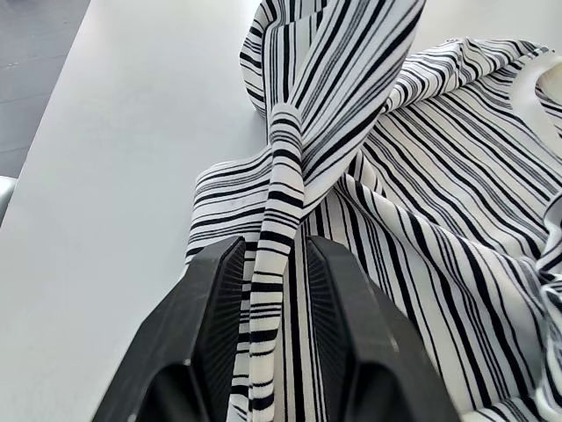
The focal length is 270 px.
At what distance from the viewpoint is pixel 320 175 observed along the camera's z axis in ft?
0.393

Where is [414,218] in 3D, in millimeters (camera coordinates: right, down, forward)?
(63, -4, 123)

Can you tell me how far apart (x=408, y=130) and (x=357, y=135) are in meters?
0.099

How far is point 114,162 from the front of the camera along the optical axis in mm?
180

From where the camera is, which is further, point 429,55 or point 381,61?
point 429,55

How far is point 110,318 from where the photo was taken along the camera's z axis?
12.8cm

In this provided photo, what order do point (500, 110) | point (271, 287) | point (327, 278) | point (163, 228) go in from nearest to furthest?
point (327, 278), point (271, 287), point (163, 228), point (500, 110)

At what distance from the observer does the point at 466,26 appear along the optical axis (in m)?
0.272

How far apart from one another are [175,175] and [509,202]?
201 mm

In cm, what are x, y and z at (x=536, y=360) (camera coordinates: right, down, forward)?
(10.4, 5.4, 10.6)

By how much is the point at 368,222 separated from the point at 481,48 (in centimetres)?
19.4

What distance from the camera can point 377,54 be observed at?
106mm

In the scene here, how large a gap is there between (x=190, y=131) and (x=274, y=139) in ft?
0.332

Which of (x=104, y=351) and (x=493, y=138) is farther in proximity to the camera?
(x=493, y=138)

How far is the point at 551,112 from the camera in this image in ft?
0.626

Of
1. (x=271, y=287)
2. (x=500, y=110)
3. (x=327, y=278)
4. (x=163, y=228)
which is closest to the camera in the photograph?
(x=327, y=278)

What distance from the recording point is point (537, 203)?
150 millimetres

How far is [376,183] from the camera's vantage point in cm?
15.8

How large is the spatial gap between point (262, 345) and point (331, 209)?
0.260ft

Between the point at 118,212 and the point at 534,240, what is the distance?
0.229 metres

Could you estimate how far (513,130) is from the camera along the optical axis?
0.181 m

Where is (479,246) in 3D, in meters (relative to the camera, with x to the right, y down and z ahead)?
(0.091, 0.009, 0.121)
